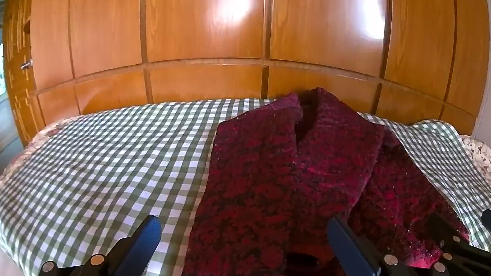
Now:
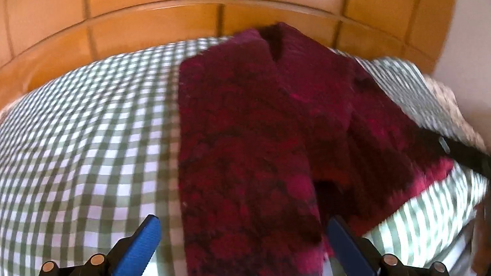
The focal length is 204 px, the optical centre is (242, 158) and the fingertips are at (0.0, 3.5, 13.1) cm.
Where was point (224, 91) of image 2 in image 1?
[247, 159]
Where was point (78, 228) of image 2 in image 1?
[104, 244]
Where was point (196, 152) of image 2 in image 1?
[209, 210]
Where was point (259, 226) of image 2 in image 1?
out of view
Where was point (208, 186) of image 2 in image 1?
[208, 240]
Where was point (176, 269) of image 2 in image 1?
out of view
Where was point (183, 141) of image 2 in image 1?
[203, 198]
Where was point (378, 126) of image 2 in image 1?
[395, 198]
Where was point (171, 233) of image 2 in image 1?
[175, 269]
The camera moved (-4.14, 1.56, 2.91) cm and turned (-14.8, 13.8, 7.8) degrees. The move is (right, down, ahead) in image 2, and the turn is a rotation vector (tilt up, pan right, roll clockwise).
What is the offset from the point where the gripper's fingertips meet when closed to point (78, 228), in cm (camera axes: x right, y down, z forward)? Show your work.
In image 1: (104, 244)
Lens distortion: too large to triangulate
Depth by eye ≈ 14.7 cm
Right of the camera ≈ -16.6 cm
Down from the camera ≈ 7.1 cm
Offset = (right, down, depth) - fingertips = (-16.6, 7.1, 14.7) - (0.0, 3.5, 13.1) = (-16.6, 3.6, 1.6) cm
Would the fingertips close on that exact spot? no
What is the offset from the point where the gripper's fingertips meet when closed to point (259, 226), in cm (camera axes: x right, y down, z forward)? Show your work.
In image 1: out of view, so can't triangulate
Depth by eye ≈ 11.3 cm
Right of the camera = (x - centre x) * depth / focal length = (259 - 242) * 11.3 / 204 = 0.9 cm
Down from the camera = (y - centre y) * depth / focal length = (226 - 158) * 11.3 / 204 = 3.8 cm
Offset = (right, down, depth) - fingertips = (0.9, 3.8, 11.3) - (0.0, 3.5, 13.1) = (0.9, 0.3, -1.8) cm
Would the fingertips close on that exact spot? yes
